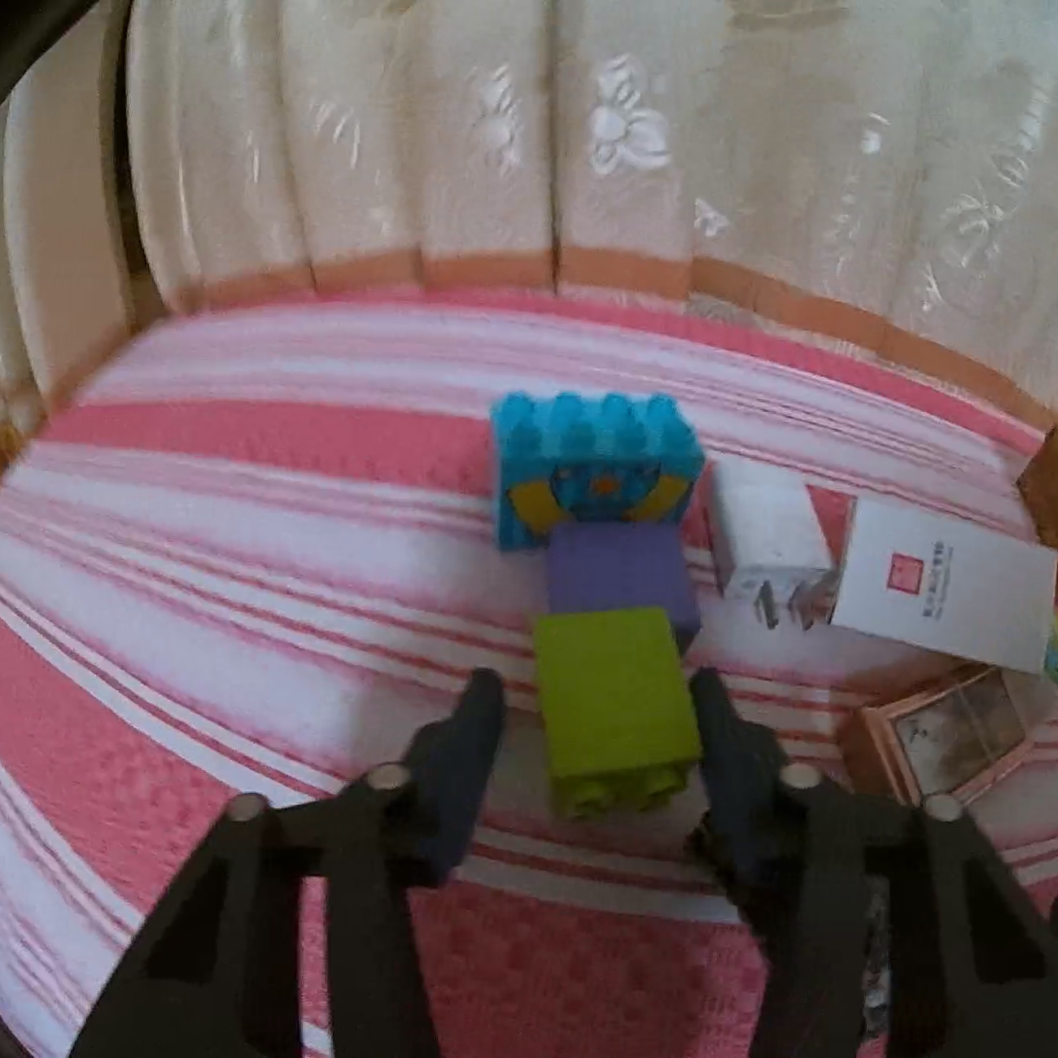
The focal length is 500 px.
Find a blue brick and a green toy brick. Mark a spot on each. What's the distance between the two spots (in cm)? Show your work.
Blue brick: pixel (600, 456), depth ~ 14.0 cm
Green toy brick: pixel (614, 692), depth ~ 10.1 cm
Difference across the image ~ 5.7 cm
Depth difference = 14.0 - 10.1 = 3.9 cm
Total distance = sqrt(difference across the image**2 + depth difference**2) = sqrt(5.7**2 + 3.9**2) = 6.9 cm
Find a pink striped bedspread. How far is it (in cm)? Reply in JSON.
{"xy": [238, 570], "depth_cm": 14.4}
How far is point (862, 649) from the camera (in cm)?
15.1
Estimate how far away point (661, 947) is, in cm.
9.0
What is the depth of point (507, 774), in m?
0.12
